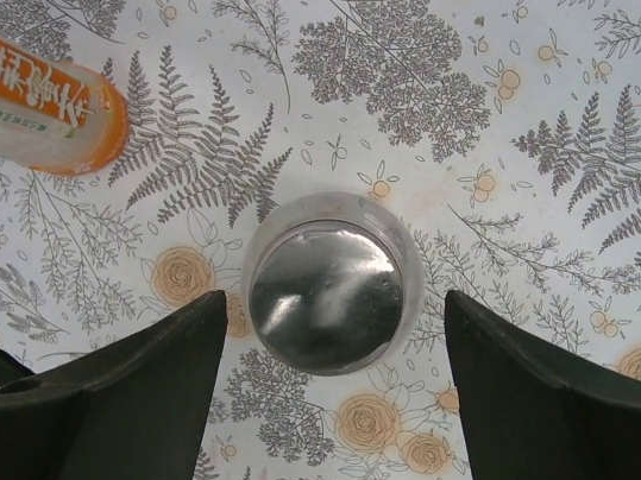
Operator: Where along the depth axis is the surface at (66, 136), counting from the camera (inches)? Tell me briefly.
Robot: The distance between the lens and the surface at (66, 136) is 8.9 inches.
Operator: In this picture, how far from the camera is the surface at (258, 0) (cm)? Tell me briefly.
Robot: From the lens, the surface at (258, 0) is about 27.3 centimetres away.
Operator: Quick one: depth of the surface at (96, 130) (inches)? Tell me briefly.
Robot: From the lens, the surface at (96, 130) is about 9.7 inches away.
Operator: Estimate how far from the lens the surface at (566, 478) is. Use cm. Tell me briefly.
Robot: The surface at (566, 478) appears at a camera distance of 6.9 centimetres.
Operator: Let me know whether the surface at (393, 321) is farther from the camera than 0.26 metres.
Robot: no
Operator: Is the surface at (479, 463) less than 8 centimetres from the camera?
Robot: no
